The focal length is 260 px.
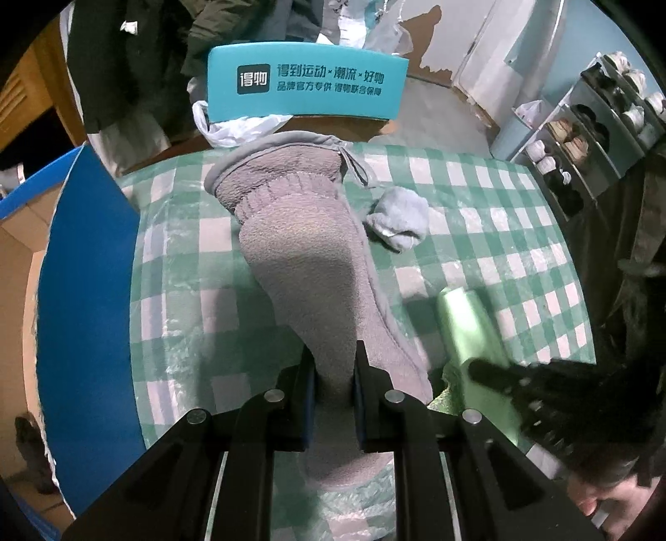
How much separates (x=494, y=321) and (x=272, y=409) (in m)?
0.269

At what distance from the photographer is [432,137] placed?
93.6 centimetres

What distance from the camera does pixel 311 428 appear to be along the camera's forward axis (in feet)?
0.235

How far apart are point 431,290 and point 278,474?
218mm

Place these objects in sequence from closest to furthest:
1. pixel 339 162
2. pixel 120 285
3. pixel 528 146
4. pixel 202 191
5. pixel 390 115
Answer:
1. pixel 339 162
2. pixel 120 285
3. pixel 202 191
4. pixel 390 115
5. pixel 528 146

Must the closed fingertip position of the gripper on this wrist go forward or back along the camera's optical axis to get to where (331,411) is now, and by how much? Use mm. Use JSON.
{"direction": "back", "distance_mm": 30}

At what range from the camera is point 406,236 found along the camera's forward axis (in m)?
0.223

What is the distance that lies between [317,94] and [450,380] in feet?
1.428

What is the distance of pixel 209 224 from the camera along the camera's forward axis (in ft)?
0.679

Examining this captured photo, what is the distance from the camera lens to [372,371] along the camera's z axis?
0.305ft

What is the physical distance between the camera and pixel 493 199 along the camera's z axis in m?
0.301

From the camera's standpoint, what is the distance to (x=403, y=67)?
0.324 metres

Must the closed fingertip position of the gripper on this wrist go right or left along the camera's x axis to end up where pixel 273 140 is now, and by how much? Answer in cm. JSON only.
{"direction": "left", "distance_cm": 2.5}

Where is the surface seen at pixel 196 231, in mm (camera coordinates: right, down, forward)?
(-119, -43, 201)

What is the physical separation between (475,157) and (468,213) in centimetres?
10.8

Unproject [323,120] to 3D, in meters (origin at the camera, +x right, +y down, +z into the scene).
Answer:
(-0.015, -0.284, 0.391)

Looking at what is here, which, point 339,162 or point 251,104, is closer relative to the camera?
point 339,162

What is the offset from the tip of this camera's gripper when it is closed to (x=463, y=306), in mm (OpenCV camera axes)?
(99, -15, 41)

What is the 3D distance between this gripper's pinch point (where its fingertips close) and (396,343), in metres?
0.042

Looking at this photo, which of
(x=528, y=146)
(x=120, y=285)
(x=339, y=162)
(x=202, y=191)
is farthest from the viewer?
(x=528, y=146)

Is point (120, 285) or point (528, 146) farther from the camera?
point (528, 146)

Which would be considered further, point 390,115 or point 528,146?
point 528,146

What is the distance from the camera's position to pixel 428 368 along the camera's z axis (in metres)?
0.214

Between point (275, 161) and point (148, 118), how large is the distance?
0.703 m

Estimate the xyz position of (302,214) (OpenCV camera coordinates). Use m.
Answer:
(-0.012, -0.028, 0.106)

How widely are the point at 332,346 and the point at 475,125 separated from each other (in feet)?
5.281

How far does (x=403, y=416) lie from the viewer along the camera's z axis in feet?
0.219
